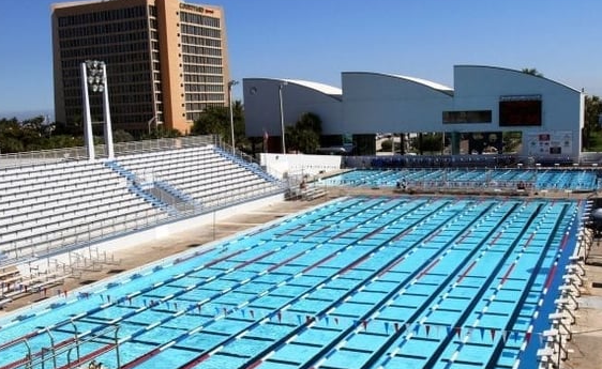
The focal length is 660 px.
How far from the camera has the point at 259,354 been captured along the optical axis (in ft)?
39.1

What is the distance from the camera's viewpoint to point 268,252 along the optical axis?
20.6 meters

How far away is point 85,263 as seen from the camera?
19.2 meters

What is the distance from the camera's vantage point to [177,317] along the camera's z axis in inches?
568

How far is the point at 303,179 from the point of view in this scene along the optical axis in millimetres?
36041

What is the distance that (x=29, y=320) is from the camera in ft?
47.8

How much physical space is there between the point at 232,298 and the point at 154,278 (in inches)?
131

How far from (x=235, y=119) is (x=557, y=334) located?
6357 cm

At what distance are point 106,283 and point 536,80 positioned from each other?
3645 cm

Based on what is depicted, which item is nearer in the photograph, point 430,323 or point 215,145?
point 430,323

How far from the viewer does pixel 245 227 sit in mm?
24685

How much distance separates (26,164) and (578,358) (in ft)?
69.6

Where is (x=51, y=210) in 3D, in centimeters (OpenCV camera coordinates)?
(-847, 87, 2222)

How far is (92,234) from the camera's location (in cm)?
2165

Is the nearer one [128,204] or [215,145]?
[128,204]

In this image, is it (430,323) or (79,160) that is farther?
(79,160)

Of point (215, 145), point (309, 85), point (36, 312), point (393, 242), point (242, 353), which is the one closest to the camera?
point (242, 353)

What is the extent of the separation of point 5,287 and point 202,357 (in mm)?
7090

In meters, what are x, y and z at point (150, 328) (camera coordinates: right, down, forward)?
(-3.15, 3.03, 13.66)

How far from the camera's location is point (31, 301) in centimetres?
1567

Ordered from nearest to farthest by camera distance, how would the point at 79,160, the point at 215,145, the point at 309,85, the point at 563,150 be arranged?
the point at 79,160
the point at 215,145
the point at 563,150
the point at 309,85

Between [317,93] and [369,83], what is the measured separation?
15.0 ft

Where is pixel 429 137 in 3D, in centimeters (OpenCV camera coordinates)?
(1480, -545, 7594)
